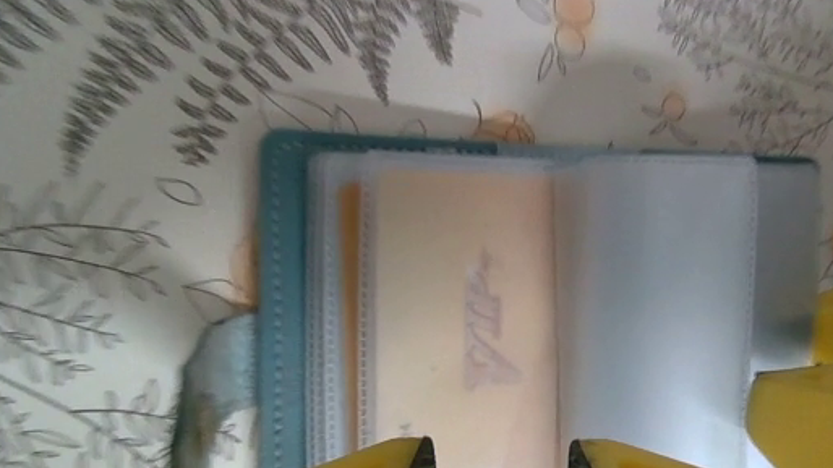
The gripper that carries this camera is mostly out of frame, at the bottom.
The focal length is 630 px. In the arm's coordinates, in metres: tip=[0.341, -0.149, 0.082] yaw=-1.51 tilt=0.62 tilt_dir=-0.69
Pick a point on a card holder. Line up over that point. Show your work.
Card holder: pixel (457, 316)
Going straight down, the gripper lands at: (402, 388)
Error right in the picture ≈ 0.014 m
Error up in the picture ≈ 0.014 m
Picture right, in the arm's axes = (cos(yaw), sin(yaw)) = (cos(-1.51), sin(-1.51)) = (0.061, -0.998)
Picture up, in the arm's axes = (-sin(yaw), cos(yaw)) = (0.998, 0.061)
Move = error right × picture right + error up × picture up = 0.014 × (0.061, -0.998) + 0.014 × (0.998, 0.061) = (0.015, -0.013) m
Goal = tip + move = (0.341, -0.149) + (0.015, -0.013) = (0.356, -0.162) m
Distance to move = √(0.015² + (-0.013)²) = 0.01985 m
Already lined up (within 0.02 m)? 0.01985 < 0.02, so yes
